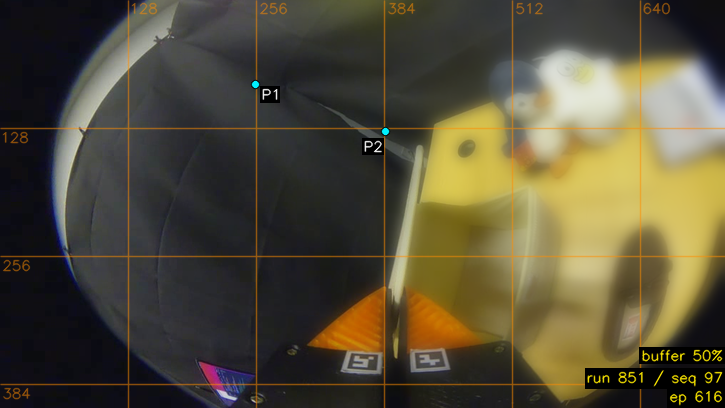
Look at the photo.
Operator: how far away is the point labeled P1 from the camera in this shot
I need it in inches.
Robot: 29.1 in.
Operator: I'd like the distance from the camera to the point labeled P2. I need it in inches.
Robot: Looks like 37.2 in.
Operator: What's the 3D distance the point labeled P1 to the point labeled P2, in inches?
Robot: Just about 23.4 in.
